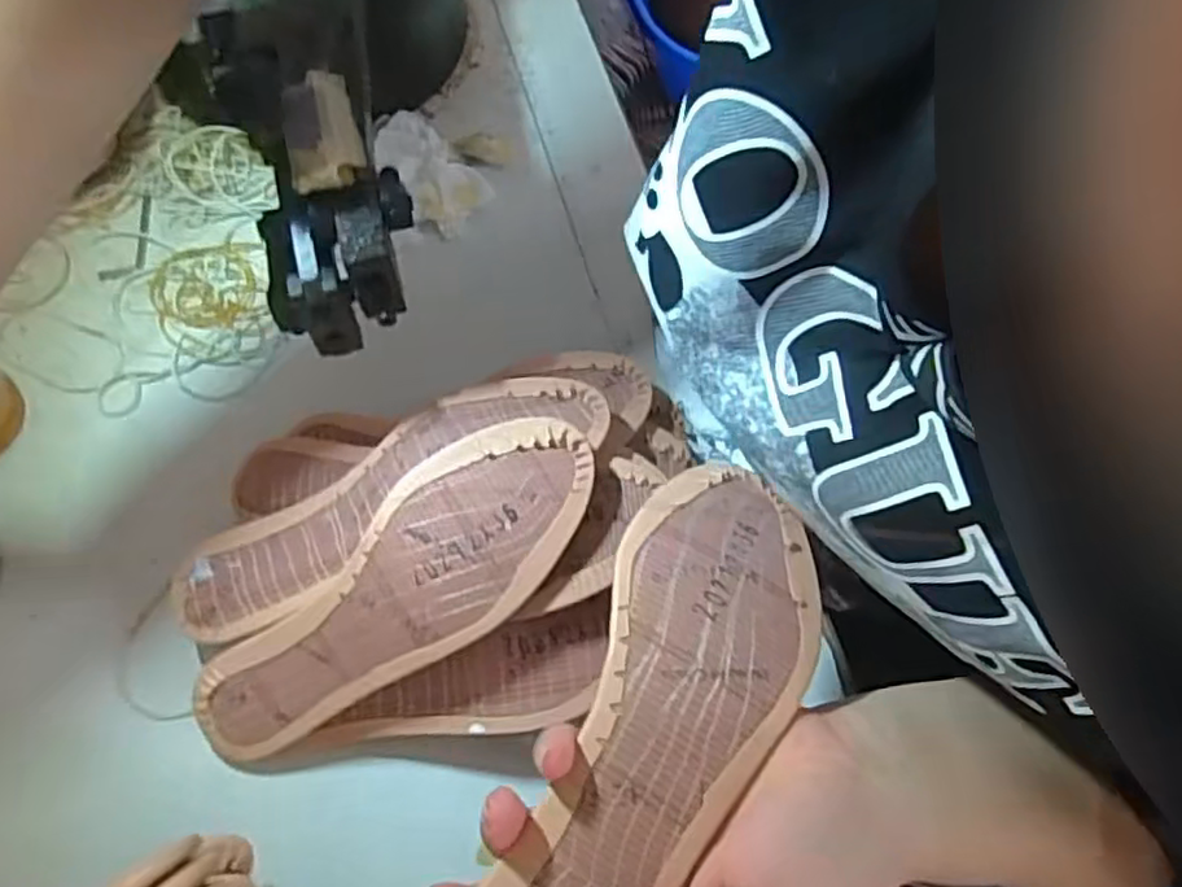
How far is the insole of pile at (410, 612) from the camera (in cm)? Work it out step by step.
Edges: (231, 761), (578, 431)
Real size: about 22.1 cm
Size in the image = sqrt((578 - 231)^2 + (761 - 431)^2) = 479 px
Focal length: about 810 px
Depth = focal length * real size / size in the image = 810 * 22.1 / 479 = 37.4 cm
